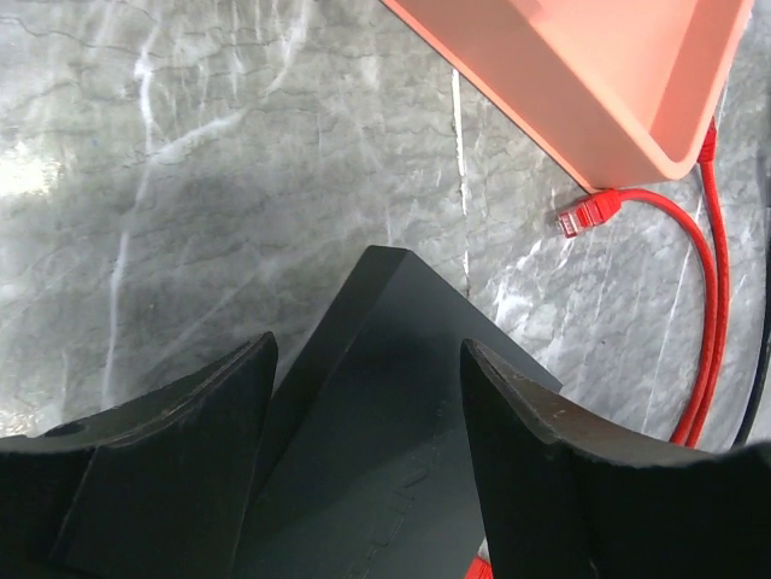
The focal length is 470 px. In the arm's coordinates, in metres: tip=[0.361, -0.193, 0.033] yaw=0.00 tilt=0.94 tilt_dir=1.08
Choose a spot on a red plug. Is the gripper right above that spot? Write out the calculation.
Red plug: pixel (600, 205)
Going straight down, the gripper lands at: (365, 348)
Offset right in the image ≈ 0.121 m
Offset up in the image ≈ 0.052 m
Image right, in the arm's axes = (cos(yaw), sin(yaw)) = (cos(0.00), sin(0.00)) = (1.000, 0.000)
Image up, in the arm's axes = (-sin(yaw), cos(yaw)) = (0.000, 1.000)
Move = offset right × image right + offset up × image up = 0.121 × (1.000, 0.000) + 0.052 × (0.000, 1.000) = (0.121, 0.052) m
Goal = tip + move = (0.361, -0.193) + (0.121, 0.052) = (0.482, -0.141) m
Distance to move = √(0.121² + 0.052²) = 0.132 m
Lined up (within 0.02 m)? 0.132 ≥ 0.02, so no
